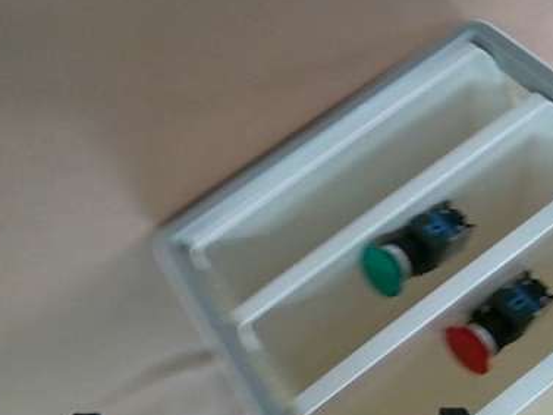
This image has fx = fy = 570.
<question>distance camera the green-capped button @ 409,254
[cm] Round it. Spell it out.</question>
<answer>Thirty-four centimetres</answer>
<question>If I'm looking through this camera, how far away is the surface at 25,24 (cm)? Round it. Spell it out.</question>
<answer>Twenty-four centimetres</answer>
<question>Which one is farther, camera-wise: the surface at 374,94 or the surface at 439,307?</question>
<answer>The surface at 374,94</answer>
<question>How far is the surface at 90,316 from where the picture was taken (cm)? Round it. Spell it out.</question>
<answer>Forty-two centimetres</answer>
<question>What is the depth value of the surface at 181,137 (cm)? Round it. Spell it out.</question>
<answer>Thirty-four centimetres</answer>
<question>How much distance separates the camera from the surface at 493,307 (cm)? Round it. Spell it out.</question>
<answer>Thirty-five centimetres</answer>
